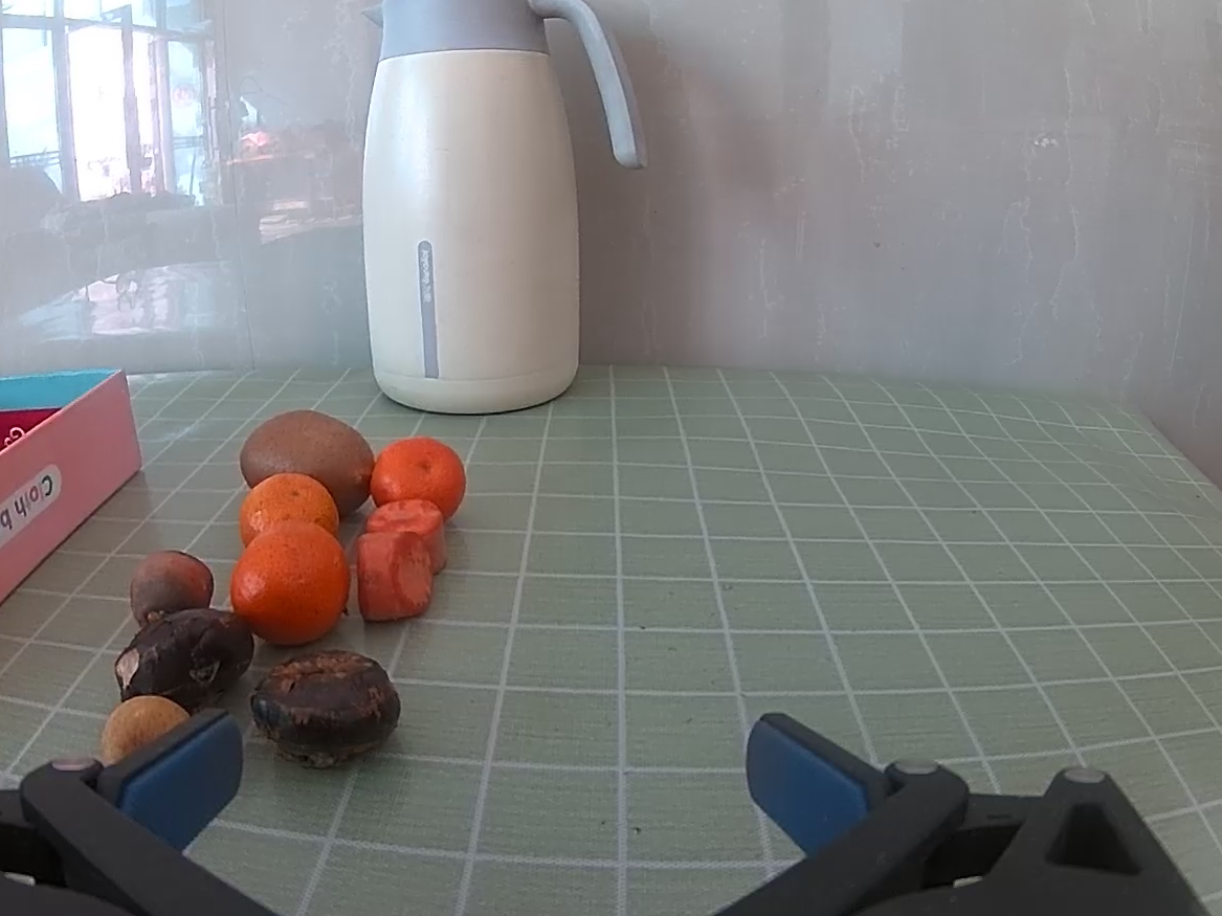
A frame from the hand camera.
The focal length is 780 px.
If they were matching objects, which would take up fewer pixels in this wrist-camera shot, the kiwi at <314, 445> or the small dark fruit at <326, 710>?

The kiwi.

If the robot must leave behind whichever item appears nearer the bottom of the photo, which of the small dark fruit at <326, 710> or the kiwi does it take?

The kiwi.

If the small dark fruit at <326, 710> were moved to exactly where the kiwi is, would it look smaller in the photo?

Yes.

